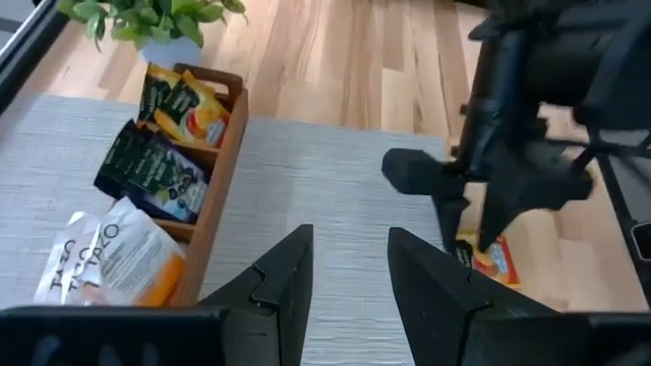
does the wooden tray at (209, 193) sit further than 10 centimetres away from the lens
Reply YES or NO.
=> YES
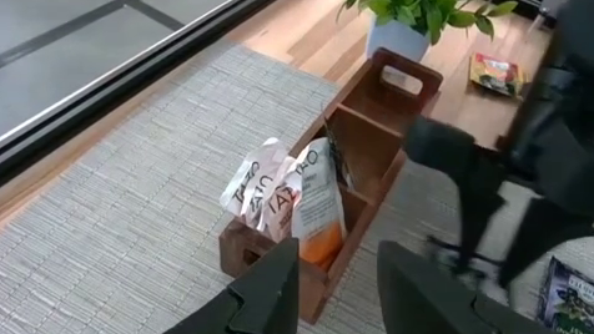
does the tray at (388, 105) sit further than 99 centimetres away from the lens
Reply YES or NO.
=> NO
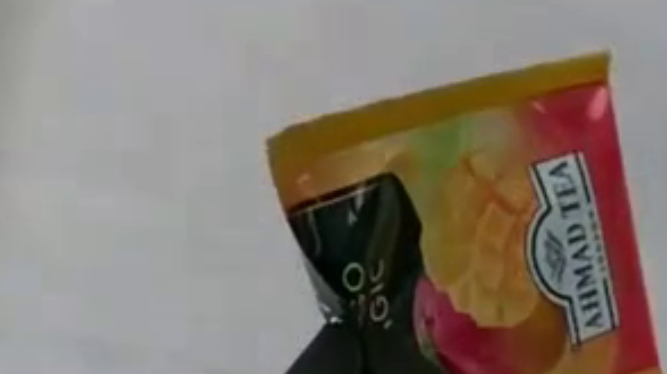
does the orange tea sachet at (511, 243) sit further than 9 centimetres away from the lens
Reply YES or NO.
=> YES
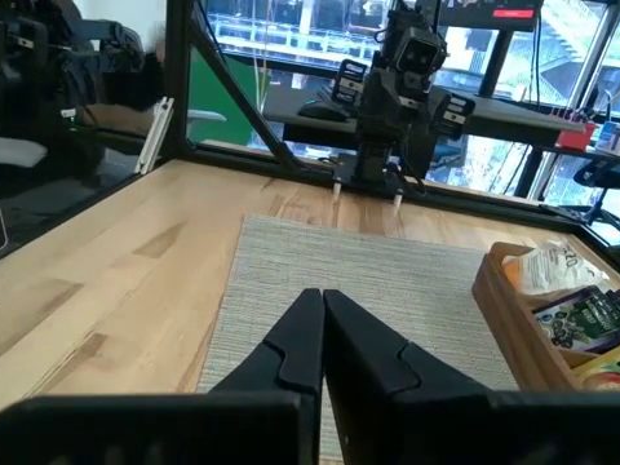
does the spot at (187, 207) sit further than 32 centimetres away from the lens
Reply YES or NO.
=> YES
